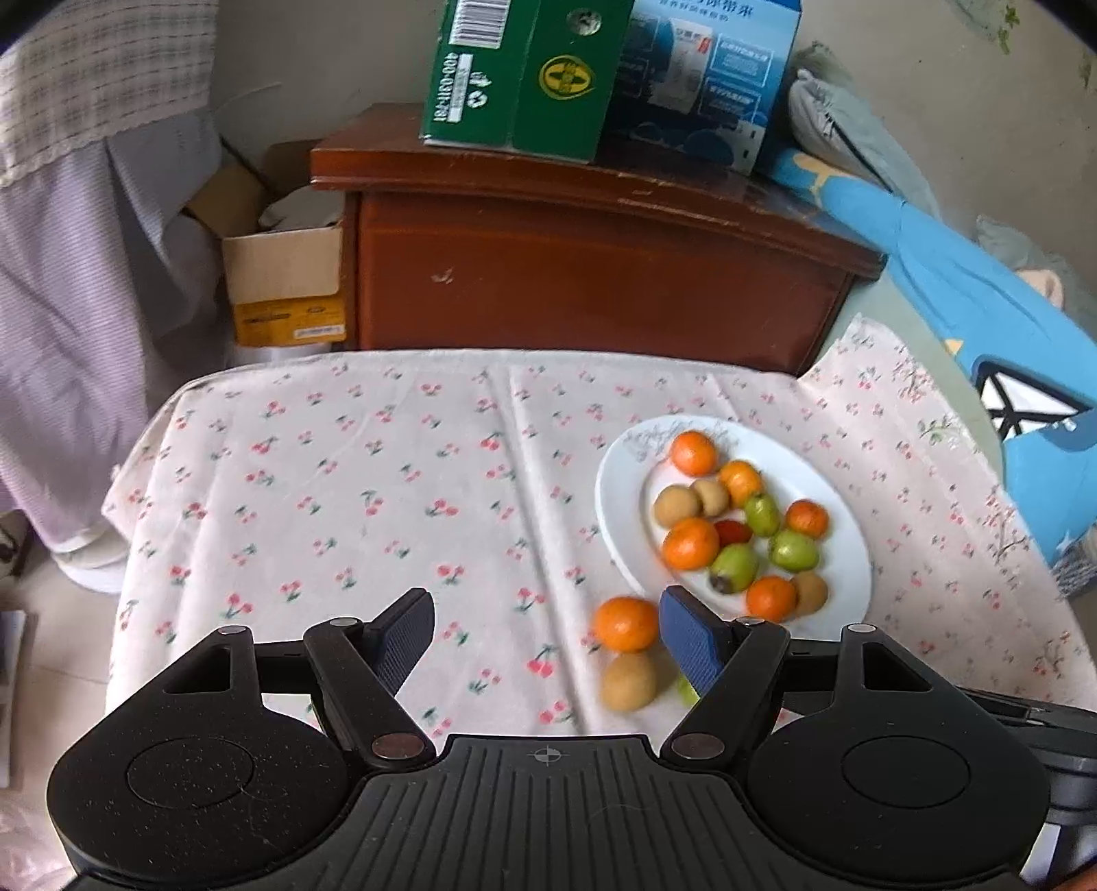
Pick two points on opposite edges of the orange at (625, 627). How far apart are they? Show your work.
Physical size ≈ 2.7 cm
Endpoints: (625, 596), (625, 652)
Apparent size = 652 − 596 = 56 px
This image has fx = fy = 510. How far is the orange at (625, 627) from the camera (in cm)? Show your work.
Distance = focal length × physical size / apparent size = 510 × 2.7 / 56 = 24.6 cm
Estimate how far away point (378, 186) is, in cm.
27.4
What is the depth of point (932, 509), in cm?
34.8
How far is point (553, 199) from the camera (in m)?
0.304
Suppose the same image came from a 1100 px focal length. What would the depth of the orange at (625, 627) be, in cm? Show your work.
Distance = focal length × physical size / apparent size = 1100 × 2.7 / 56 = 53.0 cm
